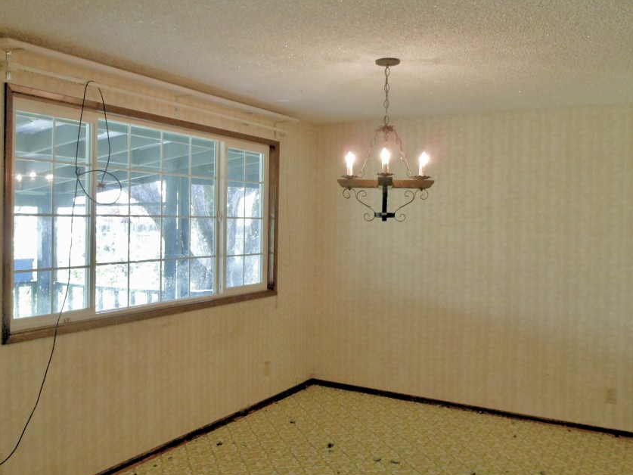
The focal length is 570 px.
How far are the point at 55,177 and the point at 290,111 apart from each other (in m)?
2.09

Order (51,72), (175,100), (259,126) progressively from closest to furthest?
(51,72) < (175,100) < (259,126)

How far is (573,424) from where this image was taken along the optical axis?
4.41 meters

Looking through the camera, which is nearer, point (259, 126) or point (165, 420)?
point (165, 420)

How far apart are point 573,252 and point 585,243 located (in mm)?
107

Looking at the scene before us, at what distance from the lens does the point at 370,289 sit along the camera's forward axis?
16.9ft

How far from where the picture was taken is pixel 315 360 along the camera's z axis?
540 cm

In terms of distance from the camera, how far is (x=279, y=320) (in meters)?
4.91

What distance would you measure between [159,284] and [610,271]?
3265mm

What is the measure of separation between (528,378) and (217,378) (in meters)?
2.42

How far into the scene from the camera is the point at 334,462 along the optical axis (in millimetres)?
3639

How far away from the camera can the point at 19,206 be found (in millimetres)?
2899

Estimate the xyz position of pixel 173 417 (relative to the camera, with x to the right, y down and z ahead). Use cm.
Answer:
(-97, 122, 383)

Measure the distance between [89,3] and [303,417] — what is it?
333 cm

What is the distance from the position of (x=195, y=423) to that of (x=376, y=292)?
1971 mm

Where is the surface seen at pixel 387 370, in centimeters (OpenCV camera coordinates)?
(63, 118, 507)

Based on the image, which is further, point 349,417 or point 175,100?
point 349,417

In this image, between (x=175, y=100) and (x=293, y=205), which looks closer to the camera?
(x=175, y=100)

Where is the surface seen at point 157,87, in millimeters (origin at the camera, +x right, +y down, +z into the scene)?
(-1010, -954, 3544)

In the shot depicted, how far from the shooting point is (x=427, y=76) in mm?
3398

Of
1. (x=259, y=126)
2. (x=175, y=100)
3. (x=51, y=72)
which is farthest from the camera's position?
(x=259, y=126)

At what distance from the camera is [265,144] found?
4665 millimetres

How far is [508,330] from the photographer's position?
4.60 m
